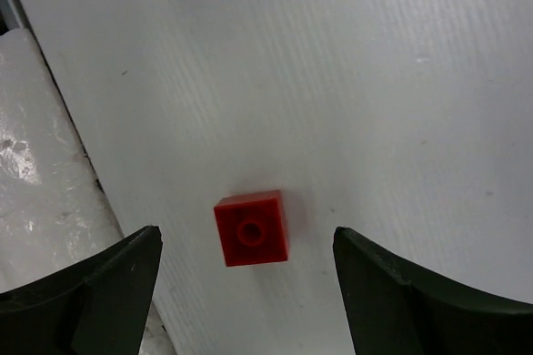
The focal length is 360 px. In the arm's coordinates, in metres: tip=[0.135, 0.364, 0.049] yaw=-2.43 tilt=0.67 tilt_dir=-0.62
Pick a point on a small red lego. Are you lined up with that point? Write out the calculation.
Small red lego: at (250, 229)
Spot straight below the gripper: (254, 218)
Offset right in the image ~ -0.002 m
Offset up in the image ~ -0.007 m
Image right, in the arm's axes = (cos(yaw), sin(yaw)) = (cos(-2.43), sin(-2.43)) = (-0.757, -0.653)
Image up, in the arm's axes = (-sin(yaw), cos(yaw)) = (0.653, -0.757)
Move = offset right * image right + offset up * image up = -0.002 * (-0.757, -0.653) + (-0.007) * (0.653, -0.757) = (-0.003, 0.007) m
Goal = tip + move = (0.135, 0.364) + (-0.003, 0.007) = (0.132, 0.371) m
Length of the move = sqrt((-0.003)**2 + 0.007**2) = 0.008 m
Lined up (within 0.02 m)? 0.008 < 0.02, so yes
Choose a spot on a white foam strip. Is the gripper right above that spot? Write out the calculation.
White foam strip: at (12, 177)
Spot straight below the gripper: (254, 218)
Offset right in the image ~ -0.156 m
Offset up in the image ~ 0.013 m
Image right, in the arm's axes = (cos(yaw), sin(yaw)) = (cos(-2.43), sin(-2.43)) = (-0.757, -0.653)
Image up, in the arm's axes = (-sin(yaw), cos(yaw)) = (0.653, -0.757)
Move = offset right * image right + offset up * image up = -0.156 * (-0.757, -0.653) + 0.013 * (0.653, -0.757) = (0.127, 0.092) m
Goal = tip + move = (0.135, 0.364) + (0.127, 0.092) = (0.262, 0.456) m
Length of the move = sqrt(0.127**2 + 0.092**2) = 0.157 m
Lined up (within 0.02 m)? 0.157 >= 0.02, so no
